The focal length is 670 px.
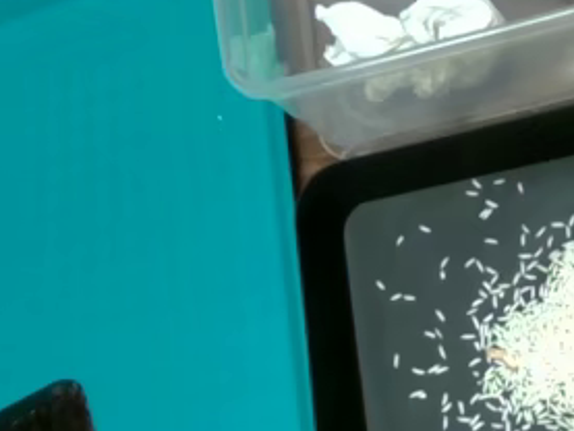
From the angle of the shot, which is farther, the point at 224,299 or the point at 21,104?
the point at 21,104

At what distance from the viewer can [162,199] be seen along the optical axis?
1.356 ft

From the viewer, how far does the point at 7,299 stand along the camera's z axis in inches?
17.30

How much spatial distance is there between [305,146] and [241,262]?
0.074 metres

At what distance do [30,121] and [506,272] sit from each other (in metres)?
0.326

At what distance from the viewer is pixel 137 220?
41.6 centimetres

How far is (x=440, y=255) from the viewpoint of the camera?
333 mm

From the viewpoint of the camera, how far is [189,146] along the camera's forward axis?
41.5 cm

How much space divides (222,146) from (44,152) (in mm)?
127

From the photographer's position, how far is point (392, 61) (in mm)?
258

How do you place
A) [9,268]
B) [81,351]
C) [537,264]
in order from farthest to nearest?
[9,268] → [81,351] → [537,264]

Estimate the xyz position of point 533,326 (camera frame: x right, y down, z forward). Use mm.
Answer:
(116, 53, 305)

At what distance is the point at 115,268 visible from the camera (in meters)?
0.414

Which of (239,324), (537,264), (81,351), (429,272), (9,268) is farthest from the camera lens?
(9,268)

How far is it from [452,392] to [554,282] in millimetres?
71

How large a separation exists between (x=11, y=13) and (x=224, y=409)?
32.3cm

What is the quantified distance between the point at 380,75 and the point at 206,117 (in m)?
0.170

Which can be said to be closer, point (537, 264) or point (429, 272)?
point (537, 264)

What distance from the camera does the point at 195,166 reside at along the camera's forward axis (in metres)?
0.409

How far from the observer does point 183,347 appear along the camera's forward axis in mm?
381

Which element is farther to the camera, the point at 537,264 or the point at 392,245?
the point at 392,245

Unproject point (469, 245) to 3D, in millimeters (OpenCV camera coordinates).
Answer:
(91, 15, 328)

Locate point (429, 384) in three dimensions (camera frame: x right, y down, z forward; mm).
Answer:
(69, 81, 320)
